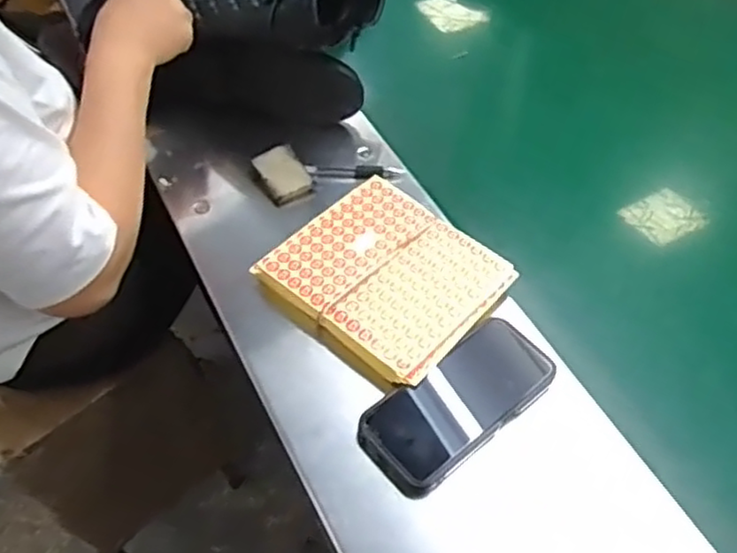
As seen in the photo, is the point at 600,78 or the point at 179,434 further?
the point at 600,78

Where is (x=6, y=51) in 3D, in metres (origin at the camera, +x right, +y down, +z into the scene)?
(-0.261, -0.163, 0.528)

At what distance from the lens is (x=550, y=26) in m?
1.593

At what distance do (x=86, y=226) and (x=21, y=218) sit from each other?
0.049m

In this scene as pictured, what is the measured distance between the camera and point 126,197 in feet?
2.086

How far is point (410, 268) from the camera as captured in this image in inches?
24.51

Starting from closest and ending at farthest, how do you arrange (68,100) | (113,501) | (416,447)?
(416,447)
(68,100)
(113,501)

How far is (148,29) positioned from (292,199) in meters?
0.208

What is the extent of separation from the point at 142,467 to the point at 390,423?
1.909 ft

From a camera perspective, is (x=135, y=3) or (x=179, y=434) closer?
(x=135, y=3)

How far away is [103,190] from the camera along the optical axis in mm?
618

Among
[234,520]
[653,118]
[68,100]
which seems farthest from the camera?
[653,118]

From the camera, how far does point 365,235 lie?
64.8cm

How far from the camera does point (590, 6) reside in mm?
1502

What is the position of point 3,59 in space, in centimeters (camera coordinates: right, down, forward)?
(-25.9, -15.5, 52.0)

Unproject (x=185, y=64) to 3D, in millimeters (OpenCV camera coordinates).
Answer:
(-184, -217, 723)

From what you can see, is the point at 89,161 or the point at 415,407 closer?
the point at 415,407

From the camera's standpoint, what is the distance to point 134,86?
26.46 inches

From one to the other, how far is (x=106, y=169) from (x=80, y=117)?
2.59 inches

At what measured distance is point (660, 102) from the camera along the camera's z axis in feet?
4.847

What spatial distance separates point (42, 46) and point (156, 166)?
0.607 feet

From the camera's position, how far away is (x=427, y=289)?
60.8 centimetres

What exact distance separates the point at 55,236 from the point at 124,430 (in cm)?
45.8
